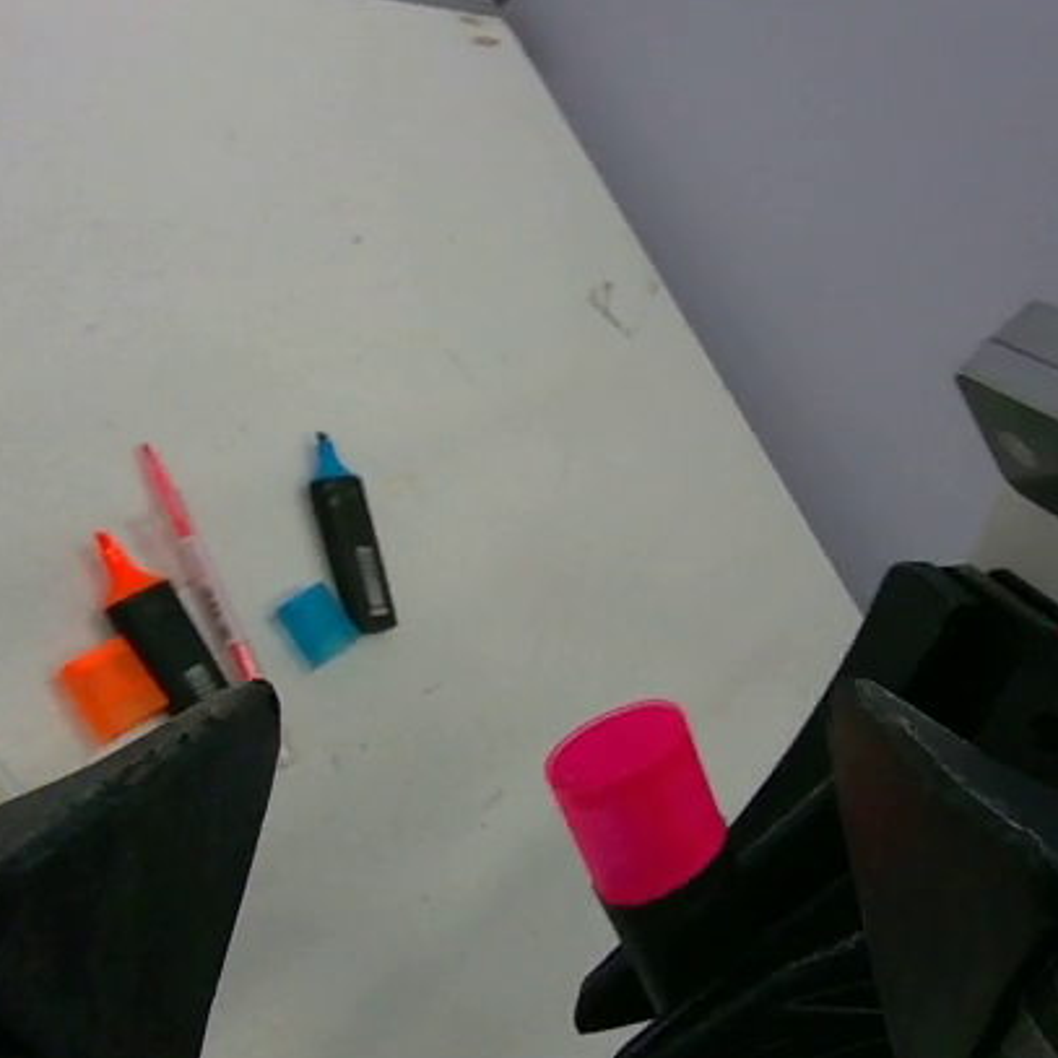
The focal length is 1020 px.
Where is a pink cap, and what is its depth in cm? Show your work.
Pixel: (625, 775)
Opposite edges: (572, 831), (706, 775)
Size in pixels = √((706 − 572)² + (831 − 775)²) = 145 px
True size ≈ 2.6 cm
Depth = focal length × true size ÷ size in pixels = 1020 × 2.6 ÷ 145 = 18.3 cm
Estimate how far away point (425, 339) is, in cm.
57.7
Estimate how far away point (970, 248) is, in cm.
72.6
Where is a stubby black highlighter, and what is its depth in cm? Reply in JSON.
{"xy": [341, 516], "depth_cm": 46.3}
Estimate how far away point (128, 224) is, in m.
0.468
